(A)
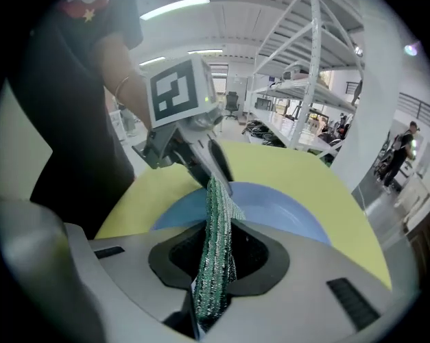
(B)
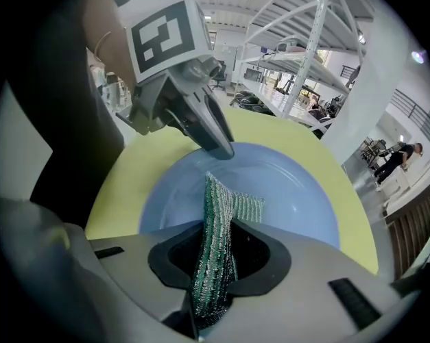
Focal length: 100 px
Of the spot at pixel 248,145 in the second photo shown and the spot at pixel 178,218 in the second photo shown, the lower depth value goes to the spot at pixel 178,218 in the second photo shown.
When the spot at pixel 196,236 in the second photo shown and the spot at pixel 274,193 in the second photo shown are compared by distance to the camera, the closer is the spot at pixel 196,236 in the second photo shown.
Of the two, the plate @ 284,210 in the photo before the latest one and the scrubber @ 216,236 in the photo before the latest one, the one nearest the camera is the scrubber.
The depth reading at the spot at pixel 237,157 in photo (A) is 31.9 cm.
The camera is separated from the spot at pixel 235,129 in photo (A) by 290.1 cm.
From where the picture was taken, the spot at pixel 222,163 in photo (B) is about 16.5 cm away.
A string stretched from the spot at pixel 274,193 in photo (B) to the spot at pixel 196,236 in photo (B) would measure 13.8 cm.
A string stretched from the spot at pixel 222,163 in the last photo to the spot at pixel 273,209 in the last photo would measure 10.9 cm.
